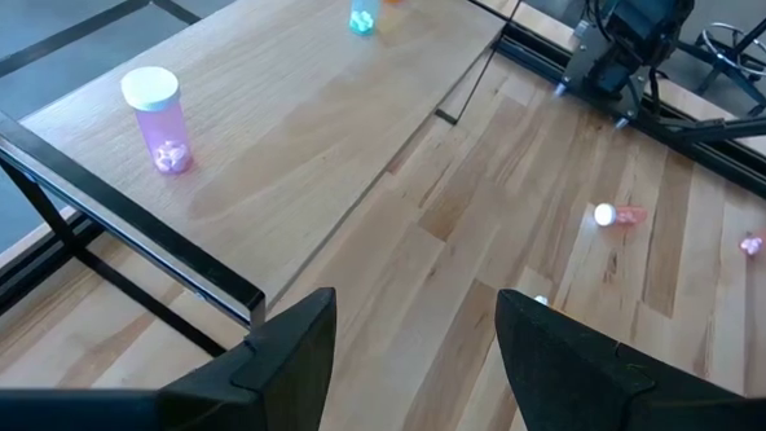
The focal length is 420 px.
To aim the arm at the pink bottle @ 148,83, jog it 13.1 centimetres to the left and 5.6 centimetres up.
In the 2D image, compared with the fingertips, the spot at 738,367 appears lower.
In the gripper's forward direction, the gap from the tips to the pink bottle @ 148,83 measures 12.7 centimetres.
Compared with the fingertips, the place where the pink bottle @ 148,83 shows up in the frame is higher.
